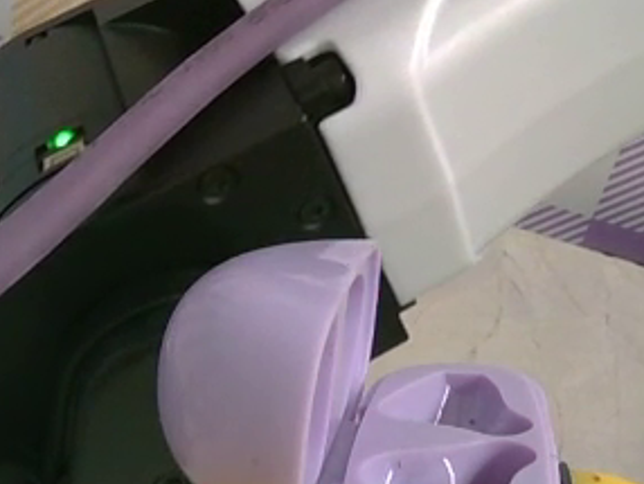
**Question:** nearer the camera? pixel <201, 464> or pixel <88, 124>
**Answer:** pixel <201, 464>

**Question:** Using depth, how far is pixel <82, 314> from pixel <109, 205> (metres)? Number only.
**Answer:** 0.020

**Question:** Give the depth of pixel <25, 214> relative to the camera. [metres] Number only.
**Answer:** 0.134

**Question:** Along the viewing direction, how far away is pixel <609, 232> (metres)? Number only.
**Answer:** 0.750

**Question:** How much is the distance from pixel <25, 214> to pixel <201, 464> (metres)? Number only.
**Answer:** 0.074

